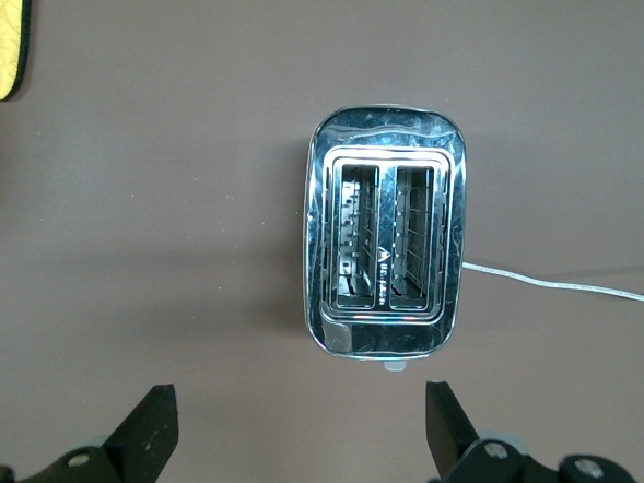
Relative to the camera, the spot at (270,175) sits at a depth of 23 inches.
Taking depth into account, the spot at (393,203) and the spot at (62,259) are 19 inches apart.
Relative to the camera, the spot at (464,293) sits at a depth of 24 inches.
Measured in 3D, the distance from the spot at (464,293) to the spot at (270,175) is 13 inches.
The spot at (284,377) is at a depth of 24 inches.
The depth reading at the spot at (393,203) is 16 inches.
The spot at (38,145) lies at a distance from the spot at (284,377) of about 18 inches.
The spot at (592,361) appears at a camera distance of 24 inches.
